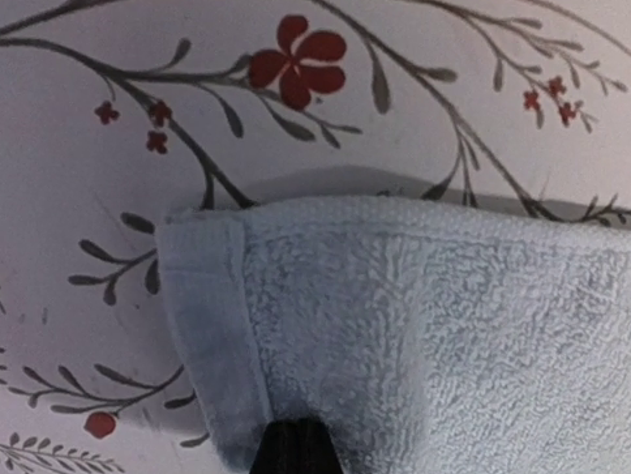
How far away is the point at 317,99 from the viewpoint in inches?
2.82

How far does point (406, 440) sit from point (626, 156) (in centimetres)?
8.1

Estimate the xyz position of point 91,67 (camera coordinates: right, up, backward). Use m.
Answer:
(-0.039, 0.029, -0.067)

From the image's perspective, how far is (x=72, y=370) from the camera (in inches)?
3.47

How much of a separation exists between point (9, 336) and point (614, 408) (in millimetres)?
158

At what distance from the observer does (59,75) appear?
0.07 meters

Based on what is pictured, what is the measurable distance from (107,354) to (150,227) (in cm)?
3.2

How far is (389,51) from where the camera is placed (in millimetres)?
69

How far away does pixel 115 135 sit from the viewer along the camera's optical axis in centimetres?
7.1

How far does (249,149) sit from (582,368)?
0.09 meters

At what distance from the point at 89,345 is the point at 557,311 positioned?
0.335ft

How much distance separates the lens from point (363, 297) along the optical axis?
8.4cm

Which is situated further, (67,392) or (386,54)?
(67,392)

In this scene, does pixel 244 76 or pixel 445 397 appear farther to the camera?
pixel 445 397

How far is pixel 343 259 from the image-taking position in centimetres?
8.1

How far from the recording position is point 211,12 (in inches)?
2.57

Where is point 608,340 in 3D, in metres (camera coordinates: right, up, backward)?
(0.072, -0.026, -0.091)

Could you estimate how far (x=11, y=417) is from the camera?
9.4 centimetres

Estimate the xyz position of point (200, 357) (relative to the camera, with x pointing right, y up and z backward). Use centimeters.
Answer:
(-2.3, -2.5, -8.7)

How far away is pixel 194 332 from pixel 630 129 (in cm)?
10.0
